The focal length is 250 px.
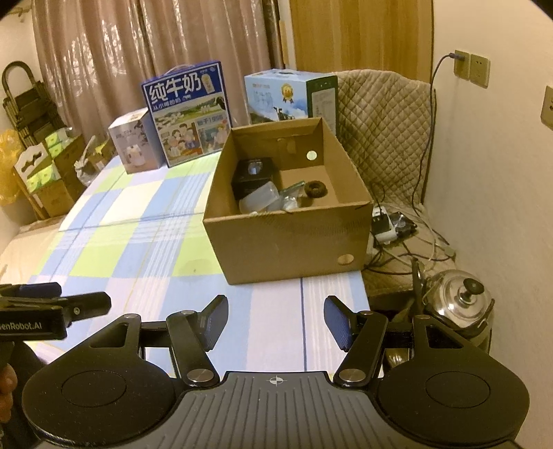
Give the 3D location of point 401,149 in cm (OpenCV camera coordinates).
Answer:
(46.1, -32.7, 82.1)

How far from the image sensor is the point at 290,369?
0.960 feet

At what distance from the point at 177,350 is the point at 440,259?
0.91 meters

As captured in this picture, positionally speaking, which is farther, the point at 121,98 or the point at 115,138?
the point at 121,98

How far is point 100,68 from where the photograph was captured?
121.0 cm

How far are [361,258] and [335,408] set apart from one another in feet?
1.11

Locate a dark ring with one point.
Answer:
(315, 189)

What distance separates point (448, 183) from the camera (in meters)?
0.75

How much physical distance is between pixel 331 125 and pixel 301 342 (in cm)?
60.1

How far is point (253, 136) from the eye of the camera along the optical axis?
1.829 feet

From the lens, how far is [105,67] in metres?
1.22

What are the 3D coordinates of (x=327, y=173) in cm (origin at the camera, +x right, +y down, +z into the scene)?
(12.4, -15.4, 59.0)

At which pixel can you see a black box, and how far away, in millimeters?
(254, 176), 508 millimeters

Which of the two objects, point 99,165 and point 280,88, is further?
point 99,165

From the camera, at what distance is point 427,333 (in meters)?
0.07

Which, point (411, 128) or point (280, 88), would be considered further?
point (411, 128)

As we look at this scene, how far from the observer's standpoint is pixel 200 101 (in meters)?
0.63

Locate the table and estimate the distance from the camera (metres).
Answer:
(145,242), 0.503 metres

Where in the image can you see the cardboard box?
[290,238]

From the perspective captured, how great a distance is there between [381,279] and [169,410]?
76.4 centimetres

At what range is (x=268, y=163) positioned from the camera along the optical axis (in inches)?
22.08
